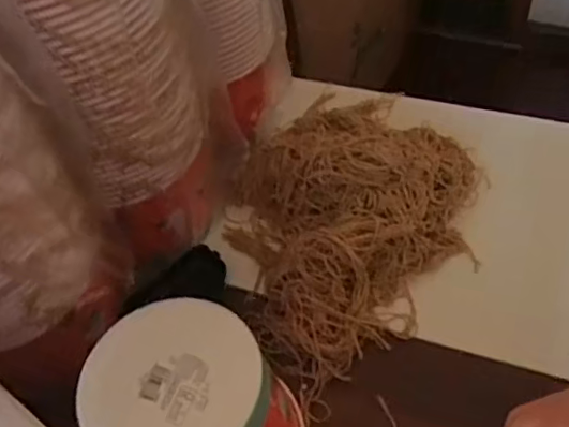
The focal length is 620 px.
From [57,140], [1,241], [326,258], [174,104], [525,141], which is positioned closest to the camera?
[1,241]

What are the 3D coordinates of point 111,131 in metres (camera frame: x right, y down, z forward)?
(-0.141, -0.067, 0.507)

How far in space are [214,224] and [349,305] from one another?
198 millimetres

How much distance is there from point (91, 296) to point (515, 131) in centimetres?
53.7

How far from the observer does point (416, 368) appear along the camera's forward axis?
1.892 feet

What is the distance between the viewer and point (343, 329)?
0.599 metres

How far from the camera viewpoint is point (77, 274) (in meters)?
0.484

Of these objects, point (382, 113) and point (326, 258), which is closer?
point (326, 258)

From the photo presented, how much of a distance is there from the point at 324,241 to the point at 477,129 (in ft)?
0.960

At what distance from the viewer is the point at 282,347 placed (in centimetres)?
59.9

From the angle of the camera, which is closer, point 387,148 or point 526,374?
point 526,374

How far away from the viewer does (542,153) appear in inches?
29.31

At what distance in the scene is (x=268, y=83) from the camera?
749mm

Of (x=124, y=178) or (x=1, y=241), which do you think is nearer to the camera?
(x=1, y=241)

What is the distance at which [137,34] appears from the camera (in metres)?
0.470

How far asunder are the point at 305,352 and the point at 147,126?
257mm

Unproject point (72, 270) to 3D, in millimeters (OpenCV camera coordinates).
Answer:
(-163, 44, 478)

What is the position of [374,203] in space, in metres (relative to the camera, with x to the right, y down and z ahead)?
(0.095, -0.011, 0.644)

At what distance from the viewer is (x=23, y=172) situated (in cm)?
41.0

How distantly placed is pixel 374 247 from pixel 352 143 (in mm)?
117

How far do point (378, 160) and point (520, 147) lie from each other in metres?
0.220

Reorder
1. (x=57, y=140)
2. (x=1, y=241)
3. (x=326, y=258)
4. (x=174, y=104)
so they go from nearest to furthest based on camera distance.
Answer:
(x=1, y=241), (x=57, y=140), (x=174, y=104), (x=326, y=258)

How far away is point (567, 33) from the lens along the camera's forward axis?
2.024 m
